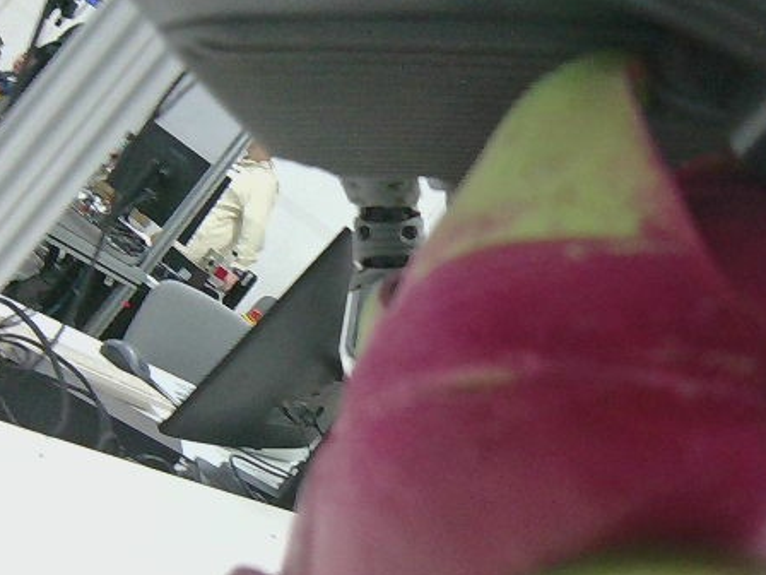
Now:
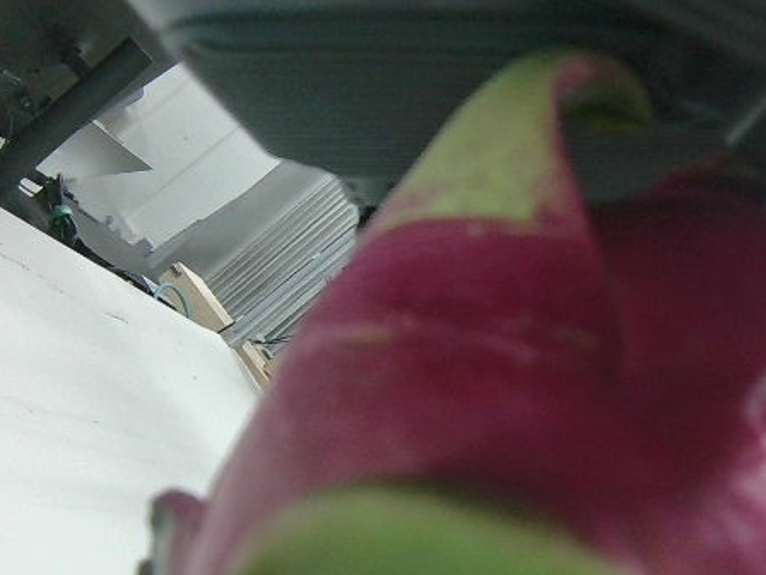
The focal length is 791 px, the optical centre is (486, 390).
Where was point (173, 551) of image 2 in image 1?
on the gripper
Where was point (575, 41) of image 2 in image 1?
moved
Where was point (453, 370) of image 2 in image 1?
moved
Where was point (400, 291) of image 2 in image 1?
moved
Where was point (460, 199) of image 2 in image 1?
moved
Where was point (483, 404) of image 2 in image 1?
moved
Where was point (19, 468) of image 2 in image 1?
out of view
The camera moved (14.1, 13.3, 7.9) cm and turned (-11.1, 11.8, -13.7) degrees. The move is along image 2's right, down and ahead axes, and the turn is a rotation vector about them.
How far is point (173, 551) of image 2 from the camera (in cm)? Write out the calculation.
Same point in image 1: it moves with the camera, so can't triangulate
Estimated depth ≈ 9.8 cm
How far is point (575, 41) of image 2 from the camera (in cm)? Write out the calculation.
Same point in image 1: it moved, so can't triangulate
Estimated depth ≈ 7.5 cm
